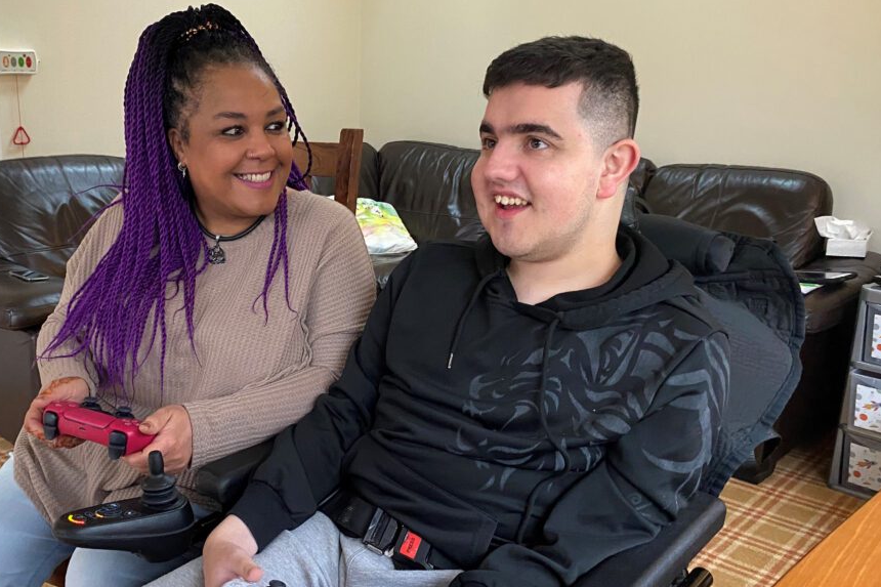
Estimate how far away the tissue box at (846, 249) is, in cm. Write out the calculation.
Edges: (825, 248), (867, 249)
True span ≈ 15.0 cm
Apparent span = sqrt((867 - 825)^2 + (249 - 248)^2) = 42 px
Focal length ≈ 860 px
Distance = focal length * true span / apparent span = 860 * 15.0 / 42 = 307.1 cm
